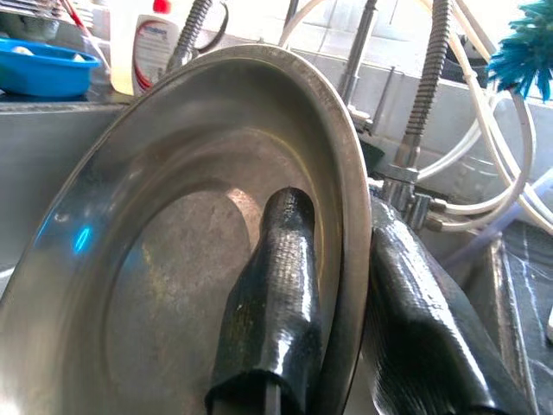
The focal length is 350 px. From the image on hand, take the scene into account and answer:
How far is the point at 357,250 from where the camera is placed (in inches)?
2.77

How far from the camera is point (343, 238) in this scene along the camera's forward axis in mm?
73

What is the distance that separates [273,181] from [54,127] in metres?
0.44

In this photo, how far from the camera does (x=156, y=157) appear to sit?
0.19 m

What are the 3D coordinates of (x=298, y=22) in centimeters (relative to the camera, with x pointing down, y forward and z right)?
(-21.7, 41.4, 2.8)

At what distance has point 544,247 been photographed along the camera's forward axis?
12.70 inches

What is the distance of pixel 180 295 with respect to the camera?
0.15 meters

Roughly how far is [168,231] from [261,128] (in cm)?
7.5

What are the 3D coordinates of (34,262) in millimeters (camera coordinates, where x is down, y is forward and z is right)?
(33, 188, -131)

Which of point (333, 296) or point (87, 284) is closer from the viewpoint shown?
point (333, 296)

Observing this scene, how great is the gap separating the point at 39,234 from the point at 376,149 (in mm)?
368

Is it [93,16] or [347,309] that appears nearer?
[347,309]

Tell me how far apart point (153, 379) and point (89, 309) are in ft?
0.22

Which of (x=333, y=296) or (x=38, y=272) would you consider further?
(x=38, y=272)

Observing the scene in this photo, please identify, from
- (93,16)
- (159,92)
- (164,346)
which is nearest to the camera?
(164,346)

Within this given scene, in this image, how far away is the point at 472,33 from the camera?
0.26 m

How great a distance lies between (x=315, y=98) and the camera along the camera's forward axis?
103 mm

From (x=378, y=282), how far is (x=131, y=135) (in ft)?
0.55

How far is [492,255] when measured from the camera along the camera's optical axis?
12.04 inches

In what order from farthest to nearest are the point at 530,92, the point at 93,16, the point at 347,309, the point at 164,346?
the point at 93,16
the point at 530,92
the point at 164,346
the point at 347,309

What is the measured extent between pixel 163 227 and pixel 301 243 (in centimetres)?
13.3

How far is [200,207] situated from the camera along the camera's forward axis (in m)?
0.17

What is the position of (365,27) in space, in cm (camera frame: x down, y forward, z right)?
(-19.2, 37.7, 9.8)
